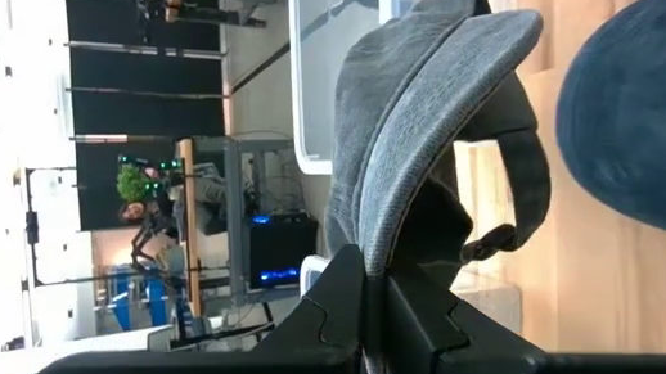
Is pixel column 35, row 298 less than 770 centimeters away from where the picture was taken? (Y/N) Y
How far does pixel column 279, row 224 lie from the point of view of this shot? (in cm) 285.7 centimeters
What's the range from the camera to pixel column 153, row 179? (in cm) 283.2 centimeters
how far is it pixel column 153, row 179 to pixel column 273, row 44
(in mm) 1585 millimeters
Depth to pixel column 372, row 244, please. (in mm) 91 millimeters
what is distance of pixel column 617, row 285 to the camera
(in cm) 29.1 centimeters
